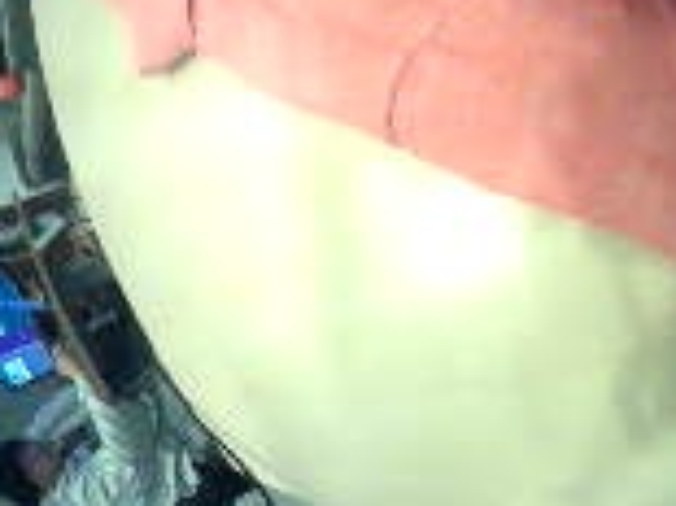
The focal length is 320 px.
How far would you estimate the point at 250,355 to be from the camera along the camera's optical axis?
193 millimetres

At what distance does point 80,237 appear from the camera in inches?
87.45

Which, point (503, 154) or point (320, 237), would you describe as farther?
point (320, 237)

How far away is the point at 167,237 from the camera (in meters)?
0.203

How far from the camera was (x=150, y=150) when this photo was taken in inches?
6.95

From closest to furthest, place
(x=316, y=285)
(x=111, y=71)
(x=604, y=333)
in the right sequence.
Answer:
(x=604, y=333), (x=316, y=285), (x=111, y=71)

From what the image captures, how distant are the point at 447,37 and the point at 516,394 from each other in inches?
4.35

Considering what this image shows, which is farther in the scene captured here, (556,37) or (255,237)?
(255,237)

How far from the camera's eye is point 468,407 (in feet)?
0.367

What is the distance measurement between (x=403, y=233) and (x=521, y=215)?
0.036 m

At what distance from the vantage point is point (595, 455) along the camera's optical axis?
0.086 meters

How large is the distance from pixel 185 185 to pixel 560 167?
168 millimetres

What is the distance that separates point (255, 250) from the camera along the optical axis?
0.150 metres

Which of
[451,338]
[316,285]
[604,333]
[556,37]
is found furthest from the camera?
[316,285]

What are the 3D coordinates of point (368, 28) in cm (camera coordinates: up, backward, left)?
(6.1, -7.8, -0.9)

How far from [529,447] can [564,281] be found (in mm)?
71

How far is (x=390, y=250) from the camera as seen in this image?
10.7 cm

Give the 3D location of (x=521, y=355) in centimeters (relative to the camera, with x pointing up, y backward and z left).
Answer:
(-3.2, -9.3, -5.8)

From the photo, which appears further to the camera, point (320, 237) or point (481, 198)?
point (320, 237)

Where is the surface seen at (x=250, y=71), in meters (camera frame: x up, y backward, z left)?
(0.064, -0.104, 0.030)

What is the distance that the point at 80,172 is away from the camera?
29.3cm

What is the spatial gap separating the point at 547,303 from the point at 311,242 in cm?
8.4

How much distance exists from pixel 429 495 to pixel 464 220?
0.151 metres
